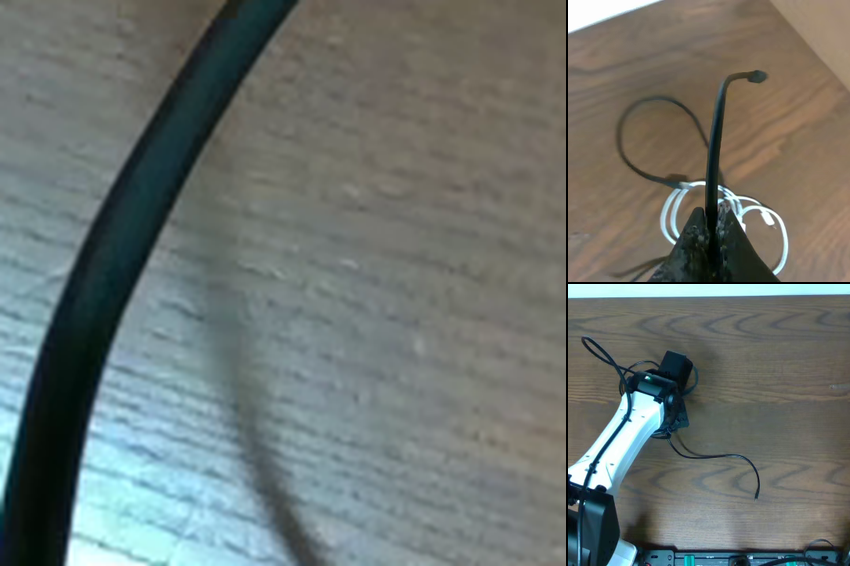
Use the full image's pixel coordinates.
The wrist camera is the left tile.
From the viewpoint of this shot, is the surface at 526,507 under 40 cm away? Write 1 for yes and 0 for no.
1
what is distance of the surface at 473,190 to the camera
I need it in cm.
19.1 cm
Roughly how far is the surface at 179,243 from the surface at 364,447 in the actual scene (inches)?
1.7 in
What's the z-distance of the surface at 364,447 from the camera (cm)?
20.0 cm
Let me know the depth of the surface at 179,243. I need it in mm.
188 mm
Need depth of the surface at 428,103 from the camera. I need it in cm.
18.7 cm
